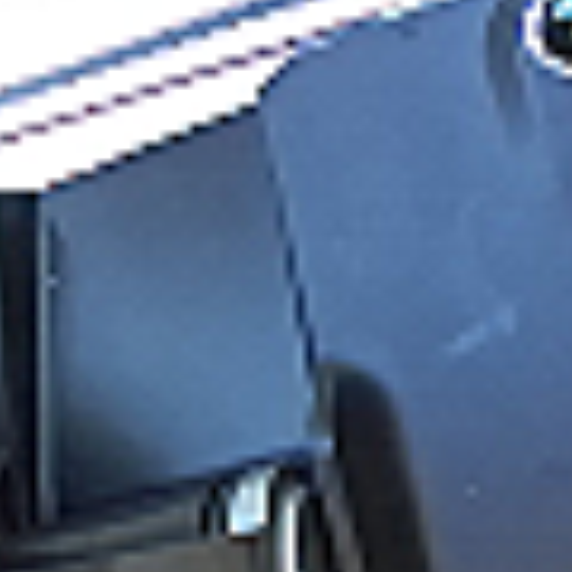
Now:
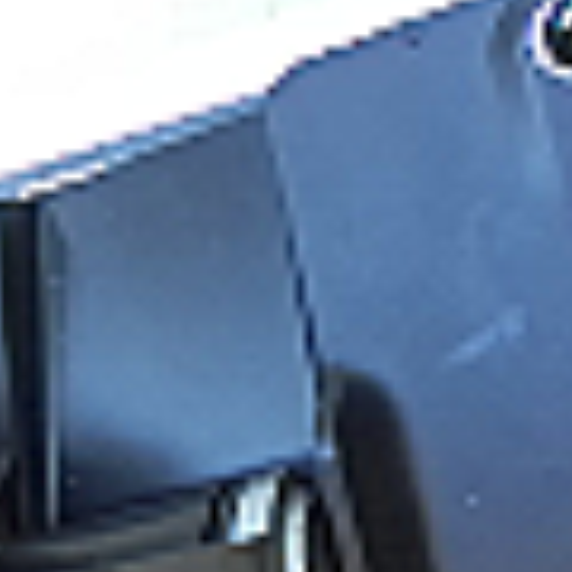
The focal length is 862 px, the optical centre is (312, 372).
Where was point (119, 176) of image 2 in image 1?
[124, 167]
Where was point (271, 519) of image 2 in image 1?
[269, 510]
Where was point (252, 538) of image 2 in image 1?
[254, 528]
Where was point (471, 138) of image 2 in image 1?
[465, 131]
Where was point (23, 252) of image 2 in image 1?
[22, 243]
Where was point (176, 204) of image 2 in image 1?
[171, 198]
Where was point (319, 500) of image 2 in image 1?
[313, 492]
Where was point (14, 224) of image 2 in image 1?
[12, 215]
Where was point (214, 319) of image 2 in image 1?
[211, 313]
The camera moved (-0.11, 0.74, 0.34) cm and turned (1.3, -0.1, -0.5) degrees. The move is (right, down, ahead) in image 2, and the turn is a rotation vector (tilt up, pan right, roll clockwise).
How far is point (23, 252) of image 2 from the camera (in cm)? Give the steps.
Match in image 1: (22, 243)
Lens distortion: small
With the camera's turn undone = (22, 243) rotated by (-1.3, 0.1, 0.5) degrees = (26, 260)
Disparity in y = 260 - 252 = 8 px, too small to triangulate
Estimated depth ~ 55.3 cm
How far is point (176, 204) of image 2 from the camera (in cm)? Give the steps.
Match in image 1: (171, 198)
Lens distortion: small
With the camera's turn undone = (171, 198) rotated by (-1.3, 0.1, 0.5) degrees = (175, 217)
Disparity in y = 217 - 204 = 13 px
Pixels from centre = 217 - 372 = -155 px
Depth = (focal length * move down - pixels from centre * move ahead) / disparity = (862 * 0.74 - (-155) * 0.34) / 13 = (637.88 - (-52.7)) / 13 = 690.58 / 13 = 53.1 cm
